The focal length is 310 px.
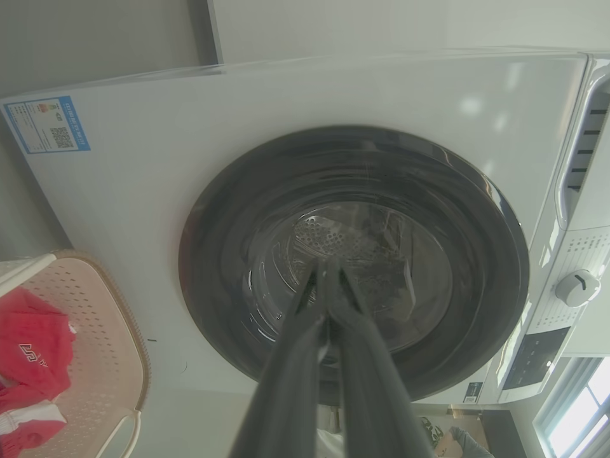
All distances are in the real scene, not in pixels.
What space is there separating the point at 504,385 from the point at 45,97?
860 mm

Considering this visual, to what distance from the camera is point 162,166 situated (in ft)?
1.433

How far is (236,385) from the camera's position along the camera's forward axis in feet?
2.195

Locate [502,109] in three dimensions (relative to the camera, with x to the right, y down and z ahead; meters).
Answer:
(0.214, -0.131, 0.325)

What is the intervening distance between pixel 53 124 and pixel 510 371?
82.1 centimetres

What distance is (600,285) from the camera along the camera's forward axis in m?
0.413

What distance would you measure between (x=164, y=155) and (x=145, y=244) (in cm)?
16.1

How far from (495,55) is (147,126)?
410 mm

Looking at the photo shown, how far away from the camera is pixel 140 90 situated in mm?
395

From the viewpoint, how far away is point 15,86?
1.629 feet

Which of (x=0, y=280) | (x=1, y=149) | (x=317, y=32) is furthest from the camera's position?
(x=317, y=32)

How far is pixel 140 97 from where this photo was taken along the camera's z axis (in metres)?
0.400

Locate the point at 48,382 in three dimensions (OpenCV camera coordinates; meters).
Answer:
(-0.352, 0.211, 0.434)

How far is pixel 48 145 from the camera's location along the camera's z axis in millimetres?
461

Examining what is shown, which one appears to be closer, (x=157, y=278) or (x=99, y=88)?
(x=99, y=88)

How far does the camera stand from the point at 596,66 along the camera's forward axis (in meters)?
0.291

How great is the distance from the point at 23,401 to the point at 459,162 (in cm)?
57.4

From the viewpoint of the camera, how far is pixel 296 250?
500 mm

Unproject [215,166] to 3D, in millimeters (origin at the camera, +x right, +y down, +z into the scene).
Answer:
(-115, -80, 418)

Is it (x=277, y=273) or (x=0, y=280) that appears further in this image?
(x=277, y=273)

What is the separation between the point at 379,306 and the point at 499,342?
18.4 cm

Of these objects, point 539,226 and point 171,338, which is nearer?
point 539,226

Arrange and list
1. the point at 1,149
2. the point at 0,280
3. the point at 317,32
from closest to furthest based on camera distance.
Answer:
the point at 0,280 < the point at 1,149 < the point at 317,32
